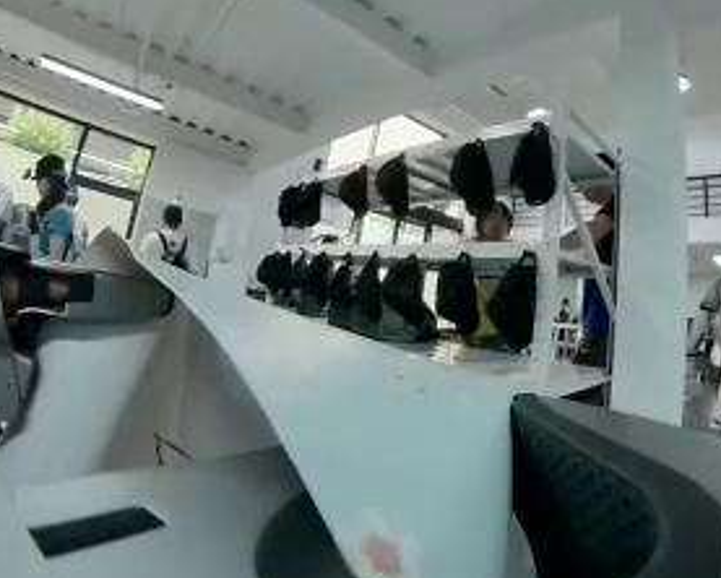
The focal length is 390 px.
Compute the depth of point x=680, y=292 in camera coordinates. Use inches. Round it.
About 42 inches from the camera.
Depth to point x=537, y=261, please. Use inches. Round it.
40 inches, roughly.
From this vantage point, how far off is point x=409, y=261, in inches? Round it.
Close to 57 inches.
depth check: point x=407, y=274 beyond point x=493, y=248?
Yes
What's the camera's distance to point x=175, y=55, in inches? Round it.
Approximately 125 inches.
